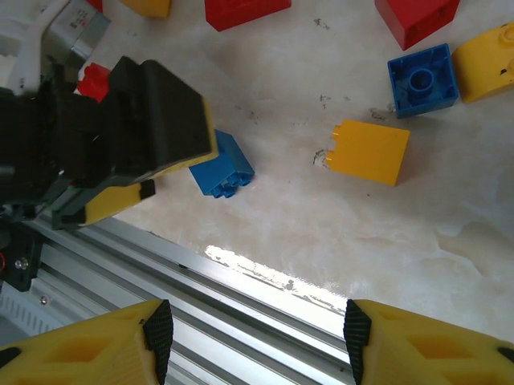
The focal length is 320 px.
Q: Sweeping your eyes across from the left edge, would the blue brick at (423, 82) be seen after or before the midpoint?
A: After.
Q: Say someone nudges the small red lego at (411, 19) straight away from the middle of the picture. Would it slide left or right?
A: Right.
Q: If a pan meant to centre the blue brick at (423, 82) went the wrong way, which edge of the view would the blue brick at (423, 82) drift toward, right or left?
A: Right.
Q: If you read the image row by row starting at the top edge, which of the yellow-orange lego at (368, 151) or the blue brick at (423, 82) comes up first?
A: The blue brick.
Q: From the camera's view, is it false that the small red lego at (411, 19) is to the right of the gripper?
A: No.
